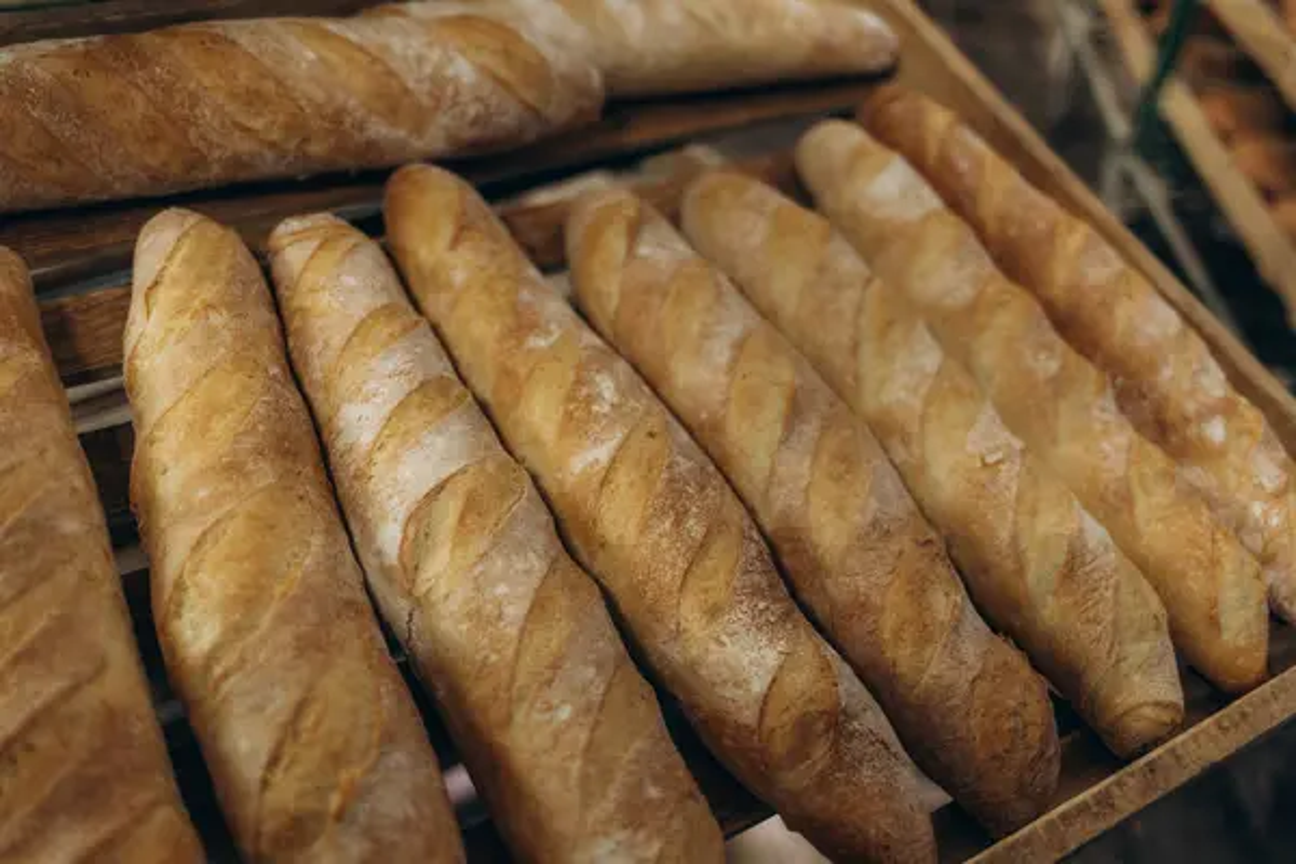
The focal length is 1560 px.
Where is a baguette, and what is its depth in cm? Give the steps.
Pixel: (821, 510)
Endpoints: (592, 195), (1042, 808)
Span in the image = sqrt((1042 - 592)^2 + (808 - 195)^2) = 760 px
Physical span: about 39.0 cm
Depth = focal length * physical span / span in the image = 1560 * 39.0 / 760 = 80.1 cm
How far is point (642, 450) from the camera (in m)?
0.780
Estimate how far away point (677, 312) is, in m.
0.856
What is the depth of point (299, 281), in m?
0.814
